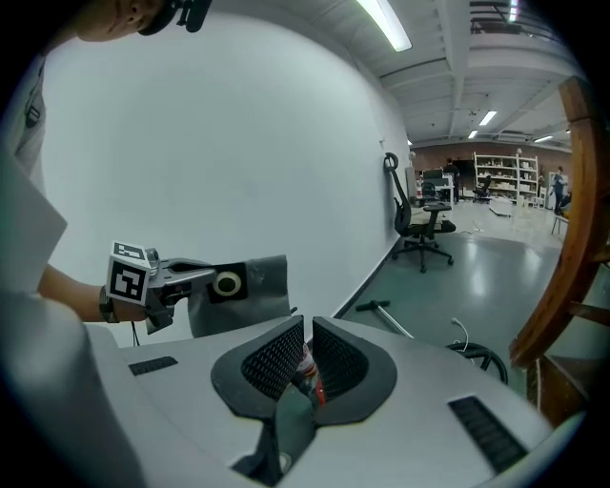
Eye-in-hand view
Measure how far the point at (x=294, y=195) and the office chair at (x=425, y=228) are from each other. Answer in m. Answer in JSON. Answer: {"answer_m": 1.224}
Compared to the point at (x=332, y=271), how much farther from the lens is the office chair at (x=425, y=228)? Answer in m. Answer in JSON. Answer: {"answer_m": 0.235}
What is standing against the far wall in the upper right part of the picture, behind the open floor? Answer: White shelves
What's the distance from my viewpoint to the point at (x=412, y=174)? Answer in m. Answer in JSON. Answer: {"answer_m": 1.919}
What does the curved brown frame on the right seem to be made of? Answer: Wood
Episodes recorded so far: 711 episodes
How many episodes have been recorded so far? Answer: 711 episodes
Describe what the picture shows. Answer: A fisheye view from a gripper in a large indoor workspace, with a person at the left holding another gripper device near a grey sheet-like item, and furniture and shelves in the background.
